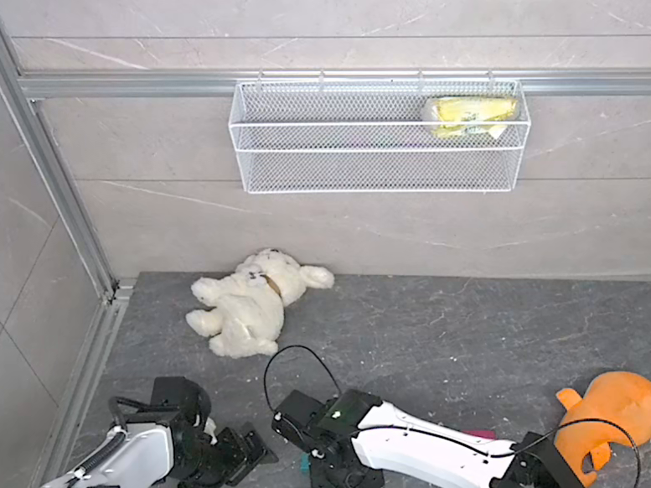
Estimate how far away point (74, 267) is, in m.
1.179
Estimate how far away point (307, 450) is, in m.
0.787
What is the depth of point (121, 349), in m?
1.130
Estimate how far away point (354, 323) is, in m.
1.170
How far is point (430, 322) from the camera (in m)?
1.166
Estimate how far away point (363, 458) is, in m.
0.682
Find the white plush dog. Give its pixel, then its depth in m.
(240, 316), 1.043 m
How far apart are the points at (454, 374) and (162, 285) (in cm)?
61.4
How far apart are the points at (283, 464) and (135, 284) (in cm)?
53.4
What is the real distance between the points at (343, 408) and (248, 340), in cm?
38.4
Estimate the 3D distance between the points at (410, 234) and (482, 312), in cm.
20.5
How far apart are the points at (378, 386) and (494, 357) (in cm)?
22.2
